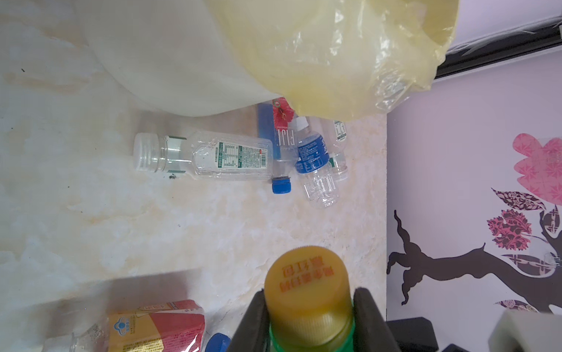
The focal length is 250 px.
Operator: Where along the depth axis is the yellow bag located at <333, 31>, counting from the camera? No need to be exact. Spell it out.
Robot: Nine centimetres
Operator: Camera distance of the white-capped bottle located at <214, 155>? No need to be exact. Spell it out.
Robot: Thirty-one centimetres
Operator: Please compute the straight-line distance between the white-capped bottle located at <214, 155> and the surface at <325, 300>. No need to be exact. Spell it out.
Robot: Twenty-six centimetres
Operator: Tell me the distance from the viewpoint to the surface at <160, 335>. No need to be exact. Spell it out.
Robot: Twenty-seven centimetres
